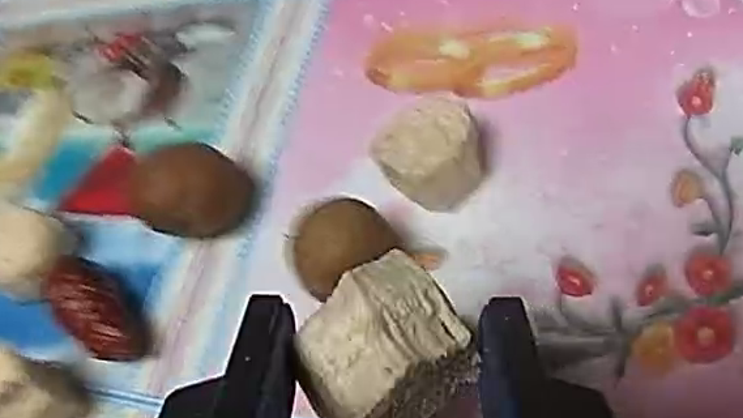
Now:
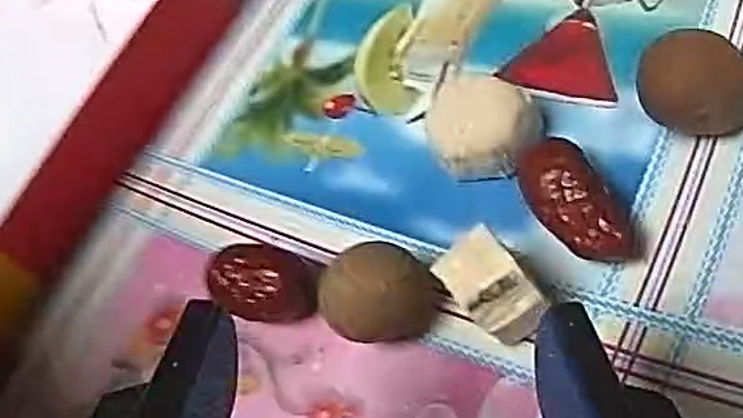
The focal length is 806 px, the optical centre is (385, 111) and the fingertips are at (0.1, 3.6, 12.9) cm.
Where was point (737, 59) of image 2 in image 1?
[221, 164]
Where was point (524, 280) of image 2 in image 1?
[32, 387]
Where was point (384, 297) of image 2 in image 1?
out of view
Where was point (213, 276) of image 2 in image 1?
out of view
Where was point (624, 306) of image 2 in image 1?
[140, 397]
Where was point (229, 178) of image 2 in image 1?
out of view
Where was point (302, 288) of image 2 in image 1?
out of view
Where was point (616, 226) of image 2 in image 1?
[121, 328]
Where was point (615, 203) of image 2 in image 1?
[125, 307]
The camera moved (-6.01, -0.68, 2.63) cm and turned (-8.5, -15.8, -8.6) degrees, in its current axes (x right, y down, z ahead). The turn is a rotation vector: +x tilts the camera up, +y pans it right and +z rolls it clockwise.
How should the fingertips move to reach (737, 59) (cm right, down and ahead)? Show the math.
Match in image 1: (221, 164)
Lens distortion: too large to triangulate
Depth ≈ 15.1 cm
Right of the camera ≈ 7.1 cm
Down from the camera ≈ -1.0 cm
From the fingertips = (right, down, depth) - fingertips = (7.1, -1.0, 15.1) - (0.1, 3.6, 12.9) = (7.0, -4.6, 2.2) cm
If I closed now, would that point be between the fingertips? no
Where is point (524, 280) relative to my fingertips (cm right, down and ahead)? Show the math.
Match in image 1: (32, 387)
Lens distortion: too large to triangulate
Depth ≈ 13.9 cm
Right of the camera = (x - centre x) × depth / focal length = (524 - 385) × 13.9 / 806 = 2.4 cm
Down from the camera = (y - centre y) × depth / focal length = (280 - 111) × 13.9 / 806 = 2.9 cm
From the fingertips = (right, down, depth) - fingertips = (2.4, 2.9, 13.9) - (0.1, 3.6, 12.9) = (2.3, -0.7, 1.0) cm
If I closed now, would that point be between the fingertips? maybe
